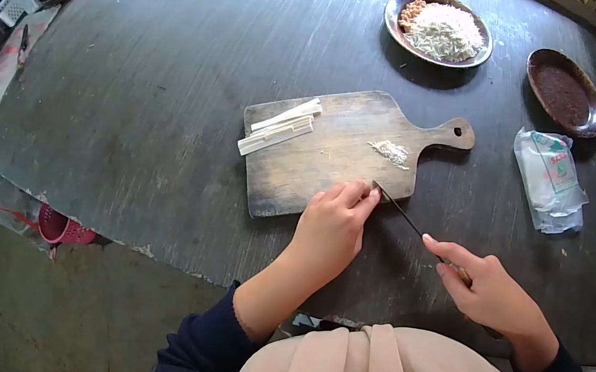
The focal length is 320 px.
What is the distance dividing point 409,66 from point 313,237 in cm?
31.9

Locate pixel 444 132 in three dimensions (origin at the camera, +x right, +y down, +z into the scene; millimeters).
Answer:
(203, -76, 410)

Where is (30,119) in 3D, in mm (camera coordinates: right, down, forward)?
(-601, -156, 524)

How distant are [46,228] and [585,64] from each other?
206.4 cm

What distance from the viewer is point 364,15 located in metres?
0.51

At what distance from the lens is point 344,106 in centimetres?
43.0

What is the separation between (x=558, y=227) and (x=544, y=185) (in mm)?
72

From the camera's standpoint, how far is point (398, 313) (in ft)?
1.17

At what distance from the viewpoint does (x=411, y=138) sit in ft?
1.35

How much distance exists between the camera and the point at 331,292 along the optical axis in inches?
14.65

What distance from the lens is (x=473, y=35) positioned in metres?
0.44

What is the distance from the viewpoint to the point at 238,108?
18.05 inches

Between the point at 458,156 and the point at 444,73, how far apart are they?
0.458 ft

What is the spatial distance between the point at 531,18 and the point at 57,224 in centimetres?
191.9

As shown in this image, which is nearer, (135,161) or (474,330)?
(474,330)

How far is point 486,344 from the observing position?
0.32m

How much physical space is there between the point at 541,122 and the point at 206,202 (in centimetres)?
54.7

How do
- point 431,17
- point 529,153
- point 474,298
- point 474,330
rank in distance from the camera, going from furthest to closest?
1. point 431,17
2. point 529,153
3. point 474,330
4. point 474,298

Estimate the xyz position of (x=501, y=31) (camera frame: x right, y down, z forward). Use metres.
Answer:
(0.393, -0.309, 0.482)

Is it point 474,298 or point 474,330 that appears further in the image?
point 474,330

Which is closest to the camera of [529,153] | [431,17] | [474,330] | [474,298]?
[474,298]

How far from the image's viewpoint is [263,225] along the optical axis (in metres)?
0.40

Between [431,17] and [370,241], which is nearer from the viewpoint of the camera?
[370,241]
